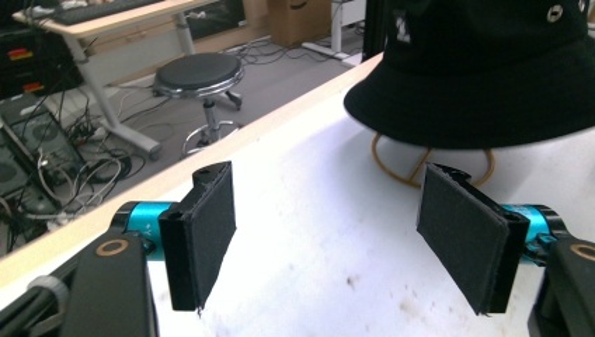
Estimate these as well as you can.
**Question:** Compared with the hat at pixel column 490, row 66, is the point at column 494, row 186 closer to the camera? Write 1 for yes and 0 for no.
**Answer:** 0

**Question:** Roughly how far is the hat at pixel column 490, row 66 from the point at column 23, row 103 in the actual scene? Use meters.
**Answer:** ~1.719 meters

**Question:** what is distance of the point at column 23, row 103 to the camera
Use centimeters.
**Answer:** ~131.0 centimeters

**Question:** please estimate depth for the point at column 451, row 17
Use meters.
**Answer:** ~0.300 meters

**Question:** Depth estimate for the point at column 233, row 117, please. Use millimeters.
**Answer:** ~1763 millimeters

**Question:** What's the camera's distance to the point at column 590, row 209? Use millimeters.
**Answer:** ~337 millimeters

